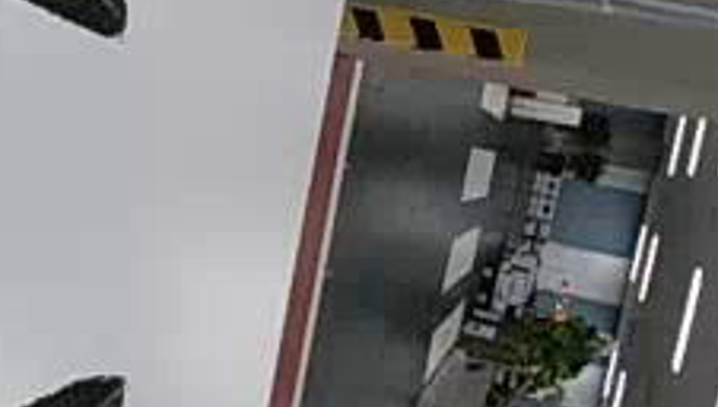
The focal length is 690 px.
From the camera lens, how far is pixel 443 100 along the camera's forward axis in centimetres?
507.9

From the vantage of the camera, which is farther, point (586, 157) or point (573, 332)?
point (586, 157)

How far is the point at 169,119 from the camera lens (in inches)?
15.66

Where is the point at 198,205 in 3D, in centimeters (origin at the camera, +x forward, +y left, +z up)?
(44.2, 10.1, -0.1)

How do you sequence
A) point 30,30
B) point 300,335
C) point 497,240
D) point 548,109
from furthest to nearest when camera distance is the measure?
point 497,240 → point 548,109 → point 300,335 → point 30,30

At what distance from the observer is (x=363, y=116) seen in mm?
3537

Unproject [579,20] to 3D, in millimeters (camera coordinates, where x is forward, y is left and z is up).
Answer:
(1931, -632, 523)

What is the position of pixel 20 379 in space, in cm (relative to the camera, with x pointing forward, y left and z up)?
(32.9, 15.8, -8.3)

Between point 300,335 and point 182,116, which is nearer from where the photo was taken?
point 182,116

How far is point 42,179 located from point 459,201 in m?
6.387

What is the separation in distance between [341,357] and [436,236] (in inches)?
85.70

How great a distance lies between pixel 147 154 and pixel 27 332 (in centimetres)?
11.0

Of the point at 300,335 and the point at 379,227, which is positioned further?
the point at 379,227

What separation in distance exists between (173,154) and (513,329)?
923.2 centimetres

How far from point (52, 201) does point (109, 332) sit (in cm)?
9.2

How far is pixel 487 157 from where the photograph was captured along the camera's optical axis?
7699mm

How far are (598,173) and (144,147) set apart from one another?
1390.2 centimetres

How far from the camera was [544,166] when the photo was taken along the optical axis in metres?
13.717

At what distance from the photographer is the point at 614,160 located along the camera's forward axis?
1326.5 centimetres

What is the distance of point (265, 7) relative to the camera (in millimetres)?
470

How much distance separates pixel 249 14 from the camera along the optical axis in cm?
45.1

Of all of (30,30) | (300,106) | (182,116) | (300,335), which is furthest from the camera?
(300,335)

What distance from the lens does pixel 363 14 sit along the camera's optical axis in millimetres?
2136
